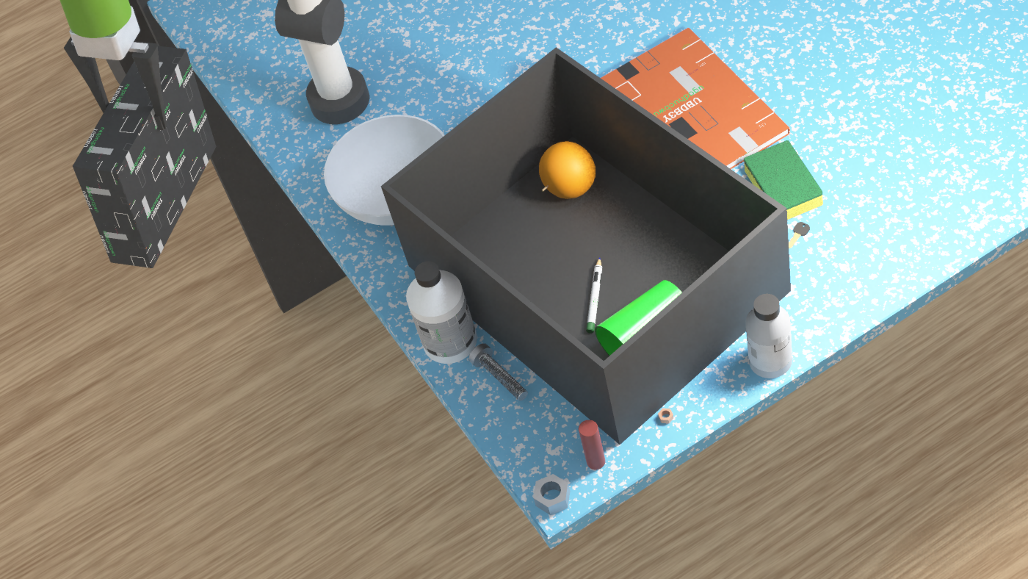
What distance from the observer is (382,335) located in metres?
3.299

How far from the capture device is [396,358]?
326.3 centimetres

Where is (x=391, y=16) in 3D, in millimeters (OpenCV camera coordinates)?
(-181, -401, 2592)

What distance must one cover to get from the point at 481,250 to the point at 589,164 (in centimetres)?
18.1

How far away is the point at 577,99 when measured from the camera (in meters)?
2.309

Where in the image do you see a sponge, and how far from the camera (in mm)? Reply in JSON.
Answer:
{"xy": [784, 178], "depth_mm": 2272}

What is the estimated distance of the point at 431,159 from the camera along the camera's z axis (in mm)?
2211

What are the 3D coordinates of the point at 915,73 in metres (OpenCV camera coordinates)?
(0.540, -0.290, 2.374)

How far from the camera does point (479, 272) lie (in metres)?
2.104

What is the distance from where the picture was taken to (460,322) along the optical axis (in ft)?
7.119

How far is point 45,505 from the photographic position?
10.492 feet

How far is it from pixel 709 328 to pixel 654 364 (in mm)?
93

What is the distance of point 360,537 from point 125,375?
60.9 centimetres

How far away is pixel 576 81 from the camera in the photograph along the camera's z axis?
227.4 cm

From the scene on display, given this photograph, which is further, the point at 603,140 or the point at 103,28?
the point at 603,140

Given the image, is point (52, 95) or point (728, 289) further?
point (52, 95)

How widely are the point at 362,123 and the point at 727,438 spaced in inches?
39.51

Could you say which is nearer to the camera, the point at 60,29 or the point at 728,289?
the point at 728,289
